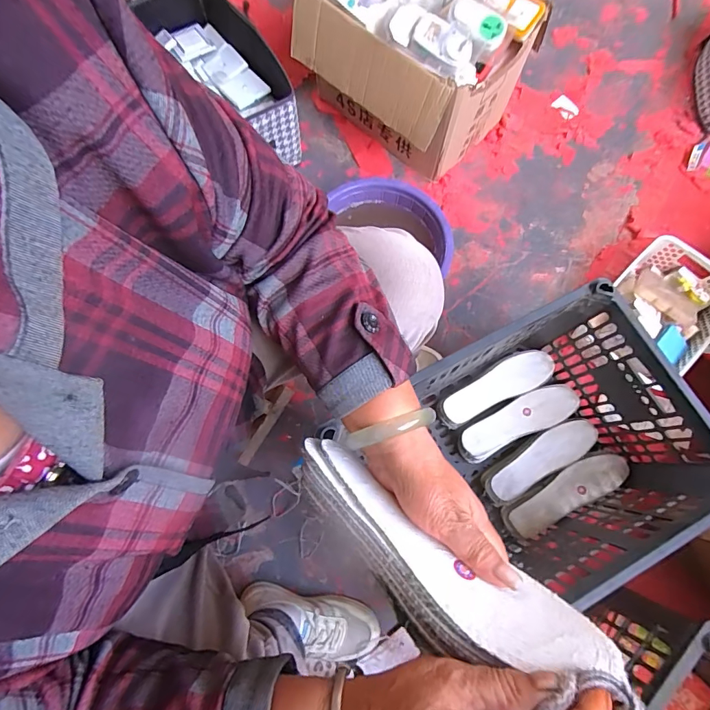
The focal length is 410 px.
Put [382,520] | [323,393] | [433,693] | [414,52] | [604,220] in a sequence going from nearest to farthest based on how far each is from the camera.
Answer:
1. [433,693]
2. [382,520]
3. [323,393]
4. [414,52]
5. [604,220]

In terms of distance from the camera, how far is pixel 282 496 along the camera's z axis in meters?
0.780

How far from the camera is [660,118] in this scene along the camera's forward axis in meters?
1.027

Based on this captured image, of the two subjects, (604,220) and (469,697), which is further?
(604,220)

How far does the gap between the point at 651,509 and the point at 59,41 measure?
2.633 ft

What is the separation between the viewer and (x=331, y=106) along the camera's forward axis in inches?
40.50

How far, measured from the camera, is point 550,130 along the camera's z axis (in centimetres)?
102.0

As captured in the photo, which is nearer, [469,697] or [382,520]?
[469,697]

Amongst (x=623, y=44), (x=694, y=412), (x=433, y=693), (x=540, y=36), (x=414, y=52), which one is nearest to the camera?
(x=433, y=693)

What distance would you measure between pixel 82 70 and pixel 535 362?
80.0cm

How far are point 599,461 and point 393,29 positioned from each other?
0.863 metres

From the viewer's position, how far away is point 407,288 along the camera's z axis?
0.379 meters

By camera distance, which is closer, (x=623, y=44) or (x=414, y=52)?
(x=414, y=52)

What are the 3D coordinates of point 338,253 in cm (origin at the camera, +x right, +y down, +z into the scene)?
(-1.4, -8.4, 33.5)

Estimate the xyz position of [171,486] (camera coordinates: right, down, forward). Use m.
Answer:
(-0.117, 0.084, 0.258)

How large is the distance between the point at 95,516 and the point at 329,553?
613mm

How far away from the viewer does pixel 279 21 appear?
1156 mm

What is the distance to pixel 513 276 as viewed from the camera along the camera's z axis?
0.911 metres

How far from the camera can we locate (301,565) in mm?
757

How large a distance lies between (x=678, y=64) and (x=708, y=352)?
0.831 meters

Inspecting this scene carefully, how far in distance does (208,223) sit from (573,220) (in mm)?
960

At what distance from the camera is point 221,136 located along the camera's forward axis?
0.783ft

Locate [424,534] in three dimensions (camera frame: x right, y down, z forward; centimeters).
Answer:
(5.0, 12.9, 29.3)
